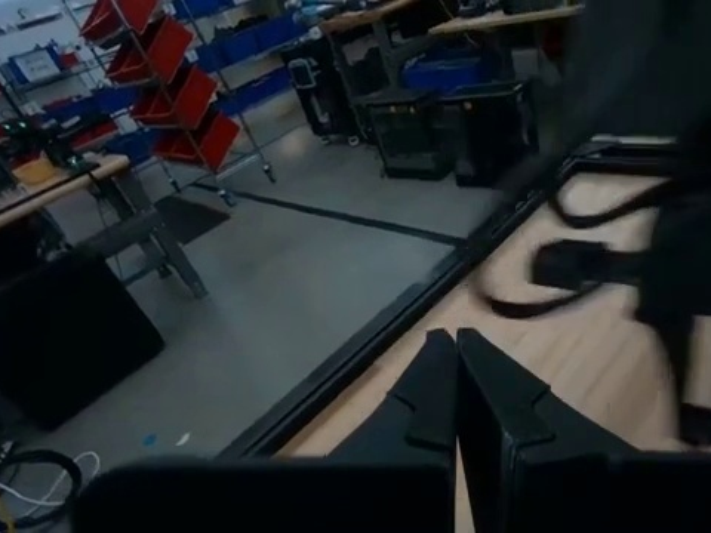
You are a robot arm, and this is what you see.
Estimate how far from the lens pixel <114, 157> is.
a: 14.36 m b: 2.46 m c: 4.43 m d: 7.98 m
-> b
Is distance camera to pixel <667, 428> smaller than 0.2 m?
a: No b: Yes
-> a
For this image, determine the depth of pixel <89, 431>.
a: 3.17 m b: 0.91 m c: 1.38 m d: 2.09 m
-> d
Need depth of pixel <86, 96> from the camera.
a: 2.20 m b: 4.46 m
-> b
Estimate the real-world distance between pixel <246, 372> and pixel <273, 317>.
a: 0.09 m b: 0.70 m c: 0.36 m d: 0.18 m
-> c
